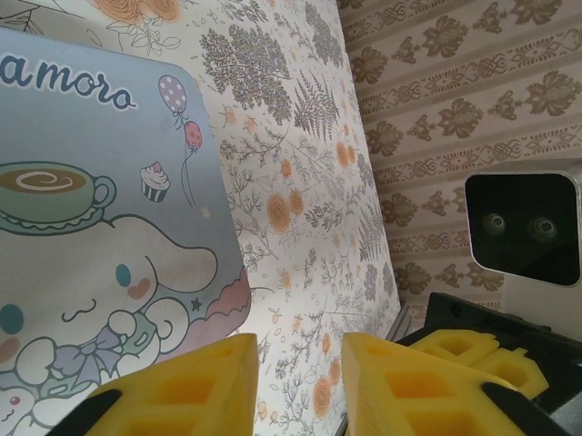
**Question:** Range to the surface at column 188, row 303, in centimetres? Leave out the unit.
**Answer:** 14.9

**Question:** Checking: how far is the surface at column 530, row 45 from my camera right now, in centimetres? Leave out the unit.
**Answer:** 54.9

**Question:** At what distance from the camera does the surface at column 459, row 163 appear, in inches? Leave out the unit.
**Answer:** 24.7

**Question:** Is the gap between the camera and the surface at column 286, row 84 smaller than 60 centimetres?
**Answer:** yes

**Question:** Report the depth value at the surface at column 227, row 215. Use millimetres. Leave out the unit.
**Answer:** 178

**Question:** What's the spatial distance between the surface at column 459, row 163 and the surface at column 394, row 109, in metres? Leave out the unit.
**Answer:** 0.156

